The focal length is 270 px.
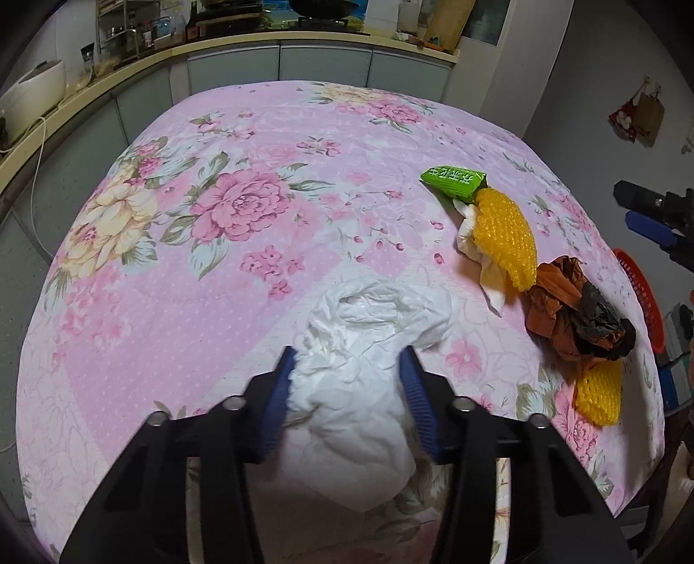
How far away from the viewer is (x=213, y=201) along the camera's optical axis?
175 mm

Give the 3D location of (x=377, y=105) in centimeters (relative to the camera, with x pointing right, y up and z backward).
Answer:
(4.4, 25.8, -31.3)

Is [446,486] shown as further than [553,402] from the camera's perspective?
No

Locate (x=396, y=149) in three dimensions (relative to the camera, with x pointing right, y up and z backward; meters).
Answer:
(0.053, 0.147, -0.252)

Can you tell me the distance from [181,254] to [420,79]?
1.242m

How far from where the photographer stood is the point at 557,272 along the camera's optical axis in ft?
0.449

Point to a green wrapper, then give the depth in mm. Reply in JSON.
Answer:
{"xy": [453, 182], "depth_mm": 191}

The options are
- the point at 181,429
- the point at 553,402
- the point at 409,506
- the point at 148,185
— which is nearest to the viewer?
the point at 181,429

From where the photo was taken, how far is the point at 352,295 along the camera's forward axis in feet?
0.457

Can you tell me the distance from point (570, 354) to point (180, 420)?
0.210 meters

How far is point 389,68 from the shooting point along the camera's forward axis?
827mm

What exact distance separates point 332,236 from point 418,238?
61 mm

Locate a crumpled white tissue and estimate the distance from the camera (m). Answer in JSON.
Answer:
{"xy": [368, 342], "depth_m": 0.127}

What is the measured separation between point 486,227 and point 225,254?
16.1 centimetres

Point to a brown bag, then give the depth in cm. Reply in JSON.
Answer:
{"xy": [559, 300], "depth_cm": 13.1}

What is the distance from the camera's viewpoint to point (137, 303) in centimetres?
12.5

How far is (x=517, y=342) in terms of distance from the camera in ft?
0.477

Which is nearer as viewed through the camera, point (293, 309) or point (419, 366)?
point (419, 366)

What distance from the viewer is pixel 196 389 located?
0.107 m

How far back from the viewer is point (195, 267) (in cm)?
14.4
